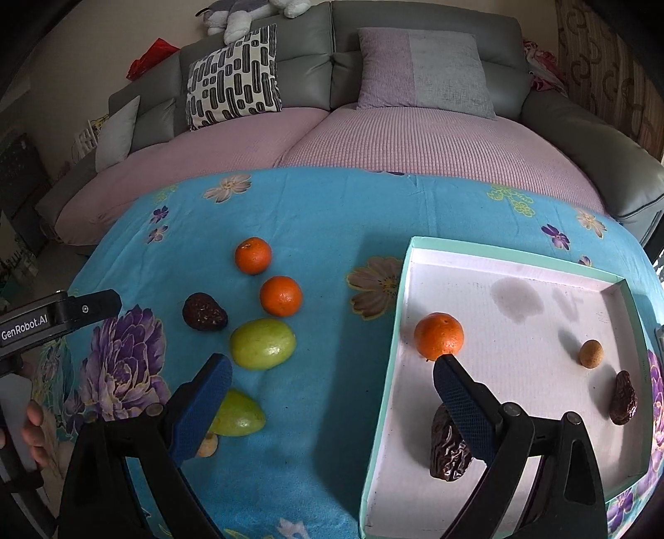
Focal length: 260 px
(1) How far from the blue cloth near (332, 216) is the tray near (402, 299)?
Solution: Straight line: 0.153m.
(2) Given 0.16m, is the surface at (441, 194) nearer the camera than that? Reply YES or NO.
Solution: NO
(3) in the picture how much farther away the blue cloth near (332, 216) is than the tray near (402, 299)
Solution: Looks like 0.113m.
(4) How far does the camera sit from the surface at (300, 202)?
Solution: It's about 0.315m away.
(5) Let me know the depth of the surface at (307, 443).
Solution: Its depth is about 0.149m.
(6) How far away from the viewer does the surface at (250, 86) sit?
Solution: 0.617m from the camera.
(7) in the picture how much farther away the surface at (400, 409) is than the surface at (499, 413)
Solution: That's about 0.092m.
